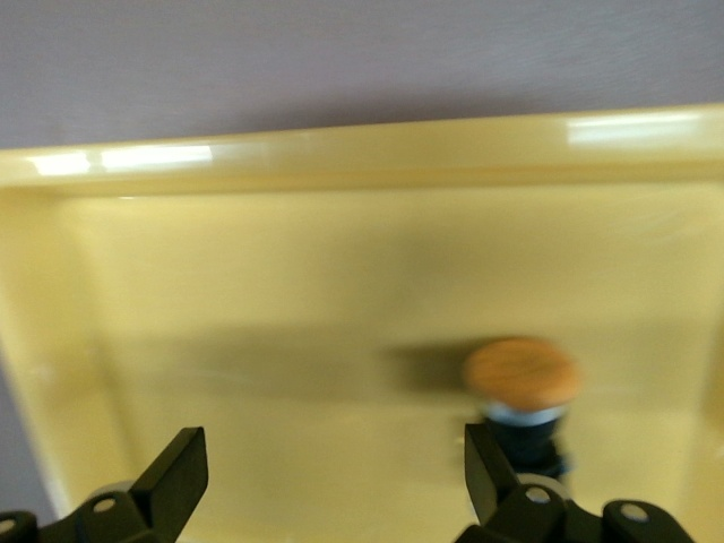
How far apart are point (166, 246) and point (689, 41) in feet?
0.70

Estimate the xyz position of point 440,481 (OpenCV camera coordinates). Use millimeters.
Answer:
(37, 101, 212)

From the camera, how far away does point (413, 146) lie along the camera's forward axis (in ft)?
0.48

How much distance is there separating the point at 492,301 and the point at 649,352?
0.06 metres

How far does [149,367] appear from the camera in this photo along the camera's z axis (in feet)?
0.77

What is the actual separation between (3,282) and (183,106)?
0.411 ft

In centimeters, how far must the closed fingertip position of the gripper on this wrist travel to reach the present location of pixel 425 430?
5.8

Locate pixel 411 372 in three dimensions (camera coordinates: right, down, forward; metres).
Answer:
(0.021, 0.044, 0.196)

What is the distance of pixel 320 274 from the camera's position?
0.19 m

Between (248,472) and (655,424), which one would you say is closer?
(655,424)

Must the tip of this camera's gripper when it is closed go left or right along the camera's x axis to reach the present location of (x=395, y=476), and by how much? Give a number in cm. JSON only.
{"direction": "right", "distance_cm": 2.6}

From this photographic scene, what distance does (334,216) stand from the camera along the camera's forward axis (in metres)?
0.18

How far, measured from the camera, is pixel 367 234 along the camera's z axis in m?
0.18

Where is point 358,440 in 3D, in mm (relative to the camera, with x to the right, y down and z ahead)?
(-3, 83, 216)

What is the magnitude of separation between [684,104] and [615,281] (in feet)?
0.20

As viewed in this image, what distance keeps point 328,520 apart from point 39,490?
21.1 cm

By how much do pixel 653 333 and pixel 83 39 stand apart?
0.844 feet

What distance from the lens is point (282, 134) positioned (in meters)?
0.16

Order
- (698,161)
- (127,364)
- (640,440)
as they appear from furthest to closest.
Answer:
(127,364)
(640,440)
(698,161)

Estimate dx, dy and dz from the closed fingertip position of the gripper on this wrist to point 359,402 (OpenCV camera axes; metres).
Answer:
(0.008, 0.001, 0.044)

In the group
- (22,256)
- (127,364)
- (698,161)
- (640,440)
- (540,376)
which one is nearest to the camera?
(698,161)

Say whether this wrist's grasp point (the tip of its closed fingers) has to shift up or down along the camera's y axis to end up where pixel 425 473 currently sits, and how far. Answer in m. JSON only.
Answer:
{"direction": "down", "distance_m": 0.038}

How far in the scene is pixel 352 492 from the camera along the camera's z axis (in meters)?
0.23

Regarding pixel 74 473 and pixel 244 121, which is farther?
pixel 74 473

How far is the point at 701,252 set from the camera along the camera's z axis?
0.15 m

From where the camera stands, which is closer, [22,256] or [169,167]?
[169,167]

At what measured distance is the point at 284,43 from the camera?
162 millimetres
